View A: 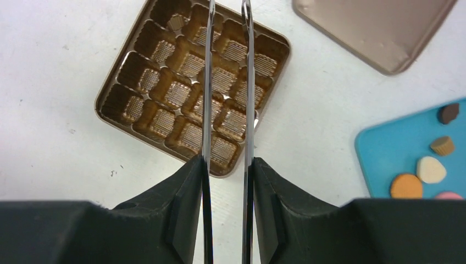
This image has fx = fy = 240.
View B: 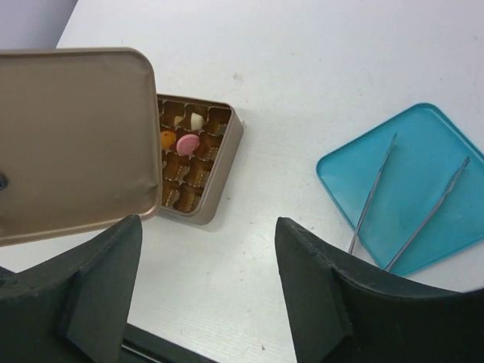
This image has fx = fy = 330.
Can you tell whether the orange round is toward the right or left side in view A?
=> right
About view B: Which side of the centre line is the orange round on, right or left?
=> left
